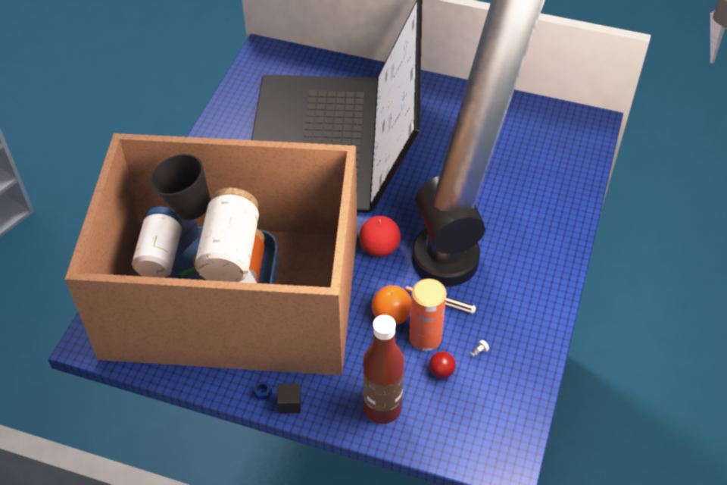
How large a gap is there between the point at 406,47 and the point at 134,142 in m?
0.545

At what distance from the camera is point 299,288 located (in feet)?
4.612

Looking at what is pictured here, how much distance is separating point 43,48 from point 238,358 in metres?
2.311

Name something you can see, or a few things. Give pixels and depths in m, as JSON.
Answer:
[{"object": "jar", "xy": [157, 243], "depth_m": 1.552}, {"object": "can", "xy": [427, 314], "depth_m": 1.512}]

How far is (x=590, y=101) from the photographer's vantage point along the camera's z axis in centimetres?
195.3

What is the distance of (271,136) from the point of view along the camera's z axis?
1893mm

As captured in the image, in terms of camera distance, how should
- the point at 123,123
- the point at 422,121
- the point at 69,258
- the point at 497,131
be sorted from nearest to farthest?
the point at 497,131 → the point at 422,121 → the point at 69,258 → the point at 123,123

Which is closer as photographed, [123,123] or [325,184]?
[325,184]

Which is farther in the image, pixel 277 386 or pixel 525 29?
pixel 277 386

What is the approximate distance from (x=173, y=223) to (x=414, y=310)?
1.372 feet

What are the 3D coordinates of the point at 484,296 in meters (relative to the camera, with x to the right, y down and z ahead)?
(0.206, 0.092, 1.665)

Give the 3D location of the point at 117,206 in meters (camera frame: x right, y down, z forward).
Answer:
(-0.406, -0.059, 1.604)

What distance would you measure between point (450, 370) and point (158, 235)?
0.512 metres

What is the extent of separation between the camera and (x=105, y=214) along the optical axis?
1.548 m

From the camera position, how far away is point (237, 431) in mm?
2516

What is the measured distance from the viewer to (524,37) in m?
1.310

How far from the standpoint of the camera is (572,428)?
251.6cm

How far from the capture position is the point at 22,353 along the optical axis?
2.668m
